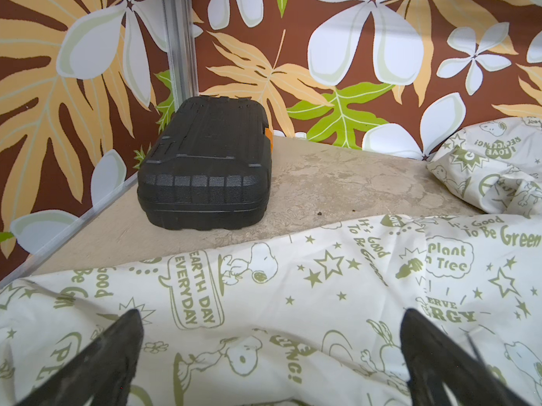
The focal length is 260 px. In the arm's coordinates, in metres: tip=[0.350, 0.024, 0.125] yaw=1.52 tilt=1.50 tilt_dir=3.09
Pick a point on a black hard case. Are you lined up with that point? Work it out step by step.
Black hard case: at (208, 173)
Going straight down, the gripper lands: below the image
Gap right in the image ≈ -0.061 m
Gap up in the image ≈ 0.169 m
Image right, in the arm's axes = (cos(yaw), sin(yaw)) = (cos(1.52), sin(1.52)) = (0.051, 0.999)
Image up, in the arm's axes = (-sin(yaw), cos(yaw)) = (-0.999, 0.051)
Move = gap right · image right + gap up · image up = -0.061 · (0.051, 0.999) + 0.169 · (-0.999, 0.051) = (-0.172, -0.052) m
Target = tip + move = (0.350, 0.024) + (-0.172, -0.052) = (0.178, -0.028) m
Length of the move = √((-0.172)² + (-0.052)²) = 0.180 m
Lined up (within 0.02 m)? 0.180 ≥ 0.02, so no
